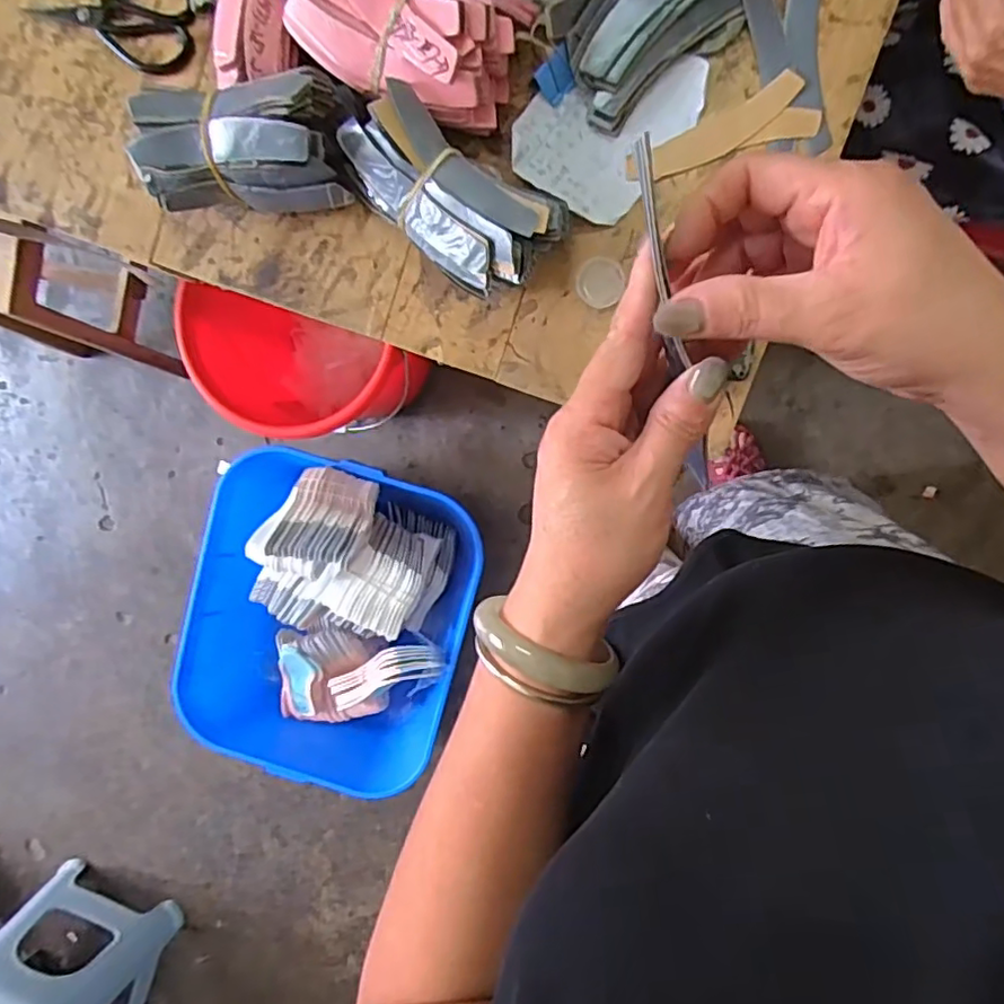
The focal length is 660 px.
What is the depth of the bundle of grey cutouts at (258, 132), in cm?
59.8
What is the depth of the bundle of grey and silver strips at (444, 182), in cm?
58.3
